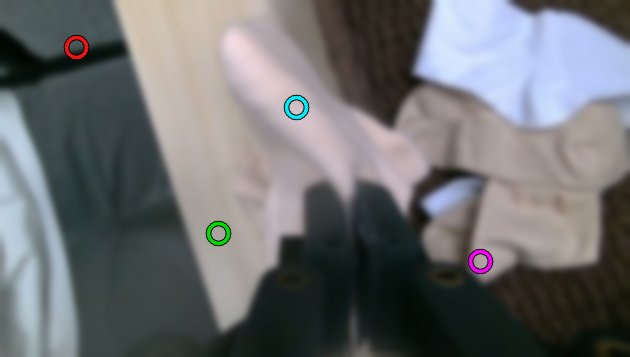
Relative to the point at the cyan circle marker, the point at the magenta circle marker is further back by 0.14 m.
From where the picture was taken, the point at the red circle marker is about 1.07 m away.
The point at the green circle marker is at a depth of 0.33 m.
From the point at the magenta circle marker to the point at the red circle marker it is 1.17 m.
